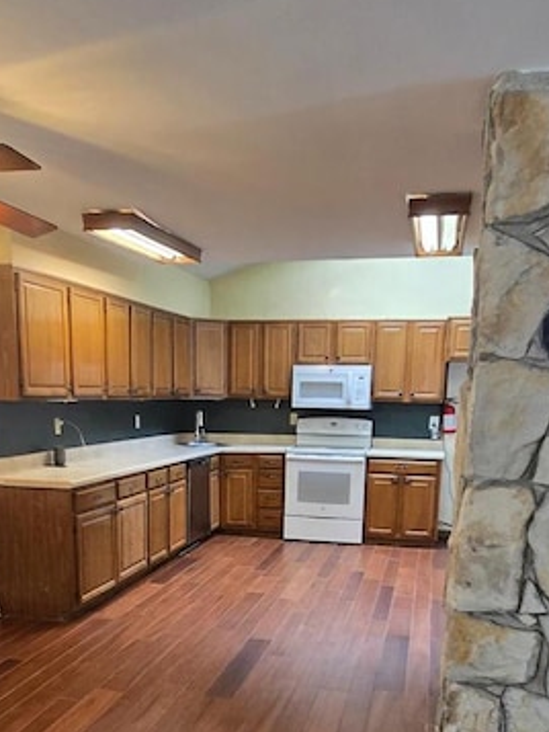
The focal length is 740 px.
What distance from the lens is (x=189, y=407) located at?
8.24 metres

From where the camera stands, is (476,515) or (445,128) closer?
(476,515)

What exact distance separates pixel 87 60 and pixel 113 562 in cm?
339

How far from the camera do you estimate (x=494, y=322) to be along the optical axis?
8.67 ft

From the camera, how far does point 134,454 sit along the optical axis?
658 cm

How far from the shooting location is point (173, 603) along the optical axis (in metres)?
4.93

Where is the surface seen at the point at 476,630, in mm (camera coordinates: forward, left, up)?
(2537, -732, -962)

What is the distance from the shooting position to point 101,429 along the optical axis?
6.27 meters

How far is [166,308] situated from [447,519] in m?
3.37

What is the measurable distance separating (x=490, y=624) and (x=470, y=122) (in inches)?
70.9

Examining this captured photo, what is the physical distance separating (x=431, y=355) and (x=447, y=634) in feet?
16.7

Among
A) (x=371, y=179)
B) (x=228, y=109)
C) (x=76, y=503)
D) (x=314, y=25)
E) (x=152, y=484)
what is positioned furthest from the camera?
(x=152, y=484)

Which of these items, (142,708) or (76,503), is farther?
(76,503)

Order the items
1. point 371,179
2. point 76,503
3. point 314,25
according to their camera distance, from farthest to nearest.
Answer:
1. point 76,503
2. point 371,179
3. point 314,25

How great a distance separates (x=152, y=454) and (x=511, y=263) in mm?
4757

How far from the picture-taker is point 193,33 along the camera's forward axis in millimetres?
2346

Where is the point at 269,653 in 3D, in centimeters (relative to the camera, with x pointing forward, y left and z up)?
(403, 3, -168)

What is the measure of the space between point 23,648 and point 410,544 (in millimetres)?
4244

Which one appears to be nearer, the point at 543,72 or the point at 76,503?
the point at 543,72

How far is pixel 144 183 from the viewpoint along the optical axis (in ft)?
12.6

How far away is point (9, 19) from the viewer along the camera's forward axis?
7.43 feet

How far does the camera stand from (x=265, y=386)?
7.81 m

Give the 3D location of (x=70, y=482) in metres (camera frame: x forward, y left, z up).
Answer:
(4.50, 1.27, -0.75)
